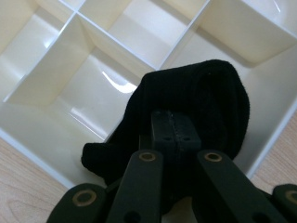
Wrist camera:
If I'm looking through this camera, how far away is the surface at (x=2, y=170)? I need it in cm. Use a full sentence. Looking through the camera, the surface at (x=2, y=170) is about 15.5 centimetres away.
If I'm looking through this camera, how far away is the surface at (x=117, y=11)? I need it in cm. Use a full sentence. Looking through the camera, the surface at (x=117, y=11) is about 15.7 centimetres away.
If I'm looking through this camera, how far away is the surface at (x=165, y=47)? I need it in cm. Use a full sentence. Looking through the camera, the surface at (x=165, y=47) is about 16.2 centimetres away.
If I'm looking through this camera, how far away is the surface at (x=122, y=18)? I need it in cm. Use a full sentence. Looking through the camera, the surface at (x=122, y=18) is about 16.4 centimetres away.
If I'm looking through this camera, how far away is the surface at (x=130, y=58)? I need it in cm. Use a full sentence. Looking through the camera, the surface at (x=130, y=58) is about 12.4 centimetres away.
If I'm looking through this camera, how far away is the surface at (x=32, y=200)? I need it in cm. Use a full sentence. Looking through the camera, the surface at (x=32, y=200) is about 15.3 centimetres away.
